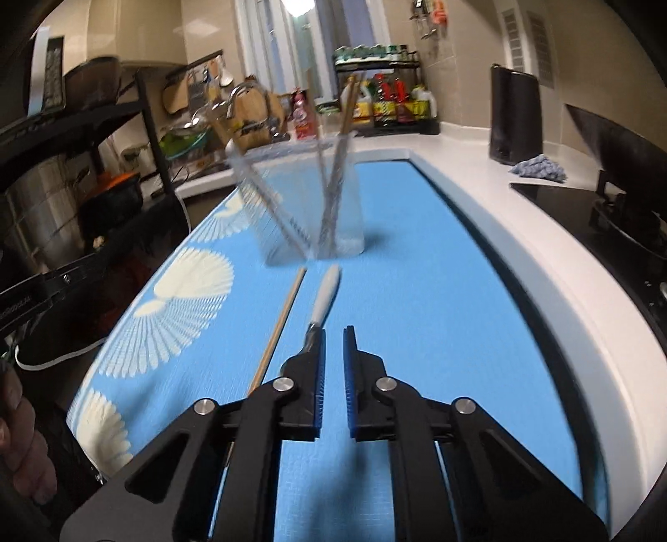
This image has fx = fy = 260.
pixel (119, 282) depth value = 59.3 centimetres.
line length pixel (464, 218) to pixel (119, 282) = 91.0 centimetres.
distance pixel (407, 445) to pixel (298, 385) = 4.2 centimetres.
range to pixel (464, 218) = 36.5 centimetres.
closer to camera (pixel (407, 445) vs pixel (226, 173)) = Pixel (407, 445).
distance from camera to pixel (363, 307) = 25.7 centimetres.
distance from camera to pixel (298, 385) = 8.0 centimetres.
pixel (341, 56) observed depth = 82.9 centimetres.
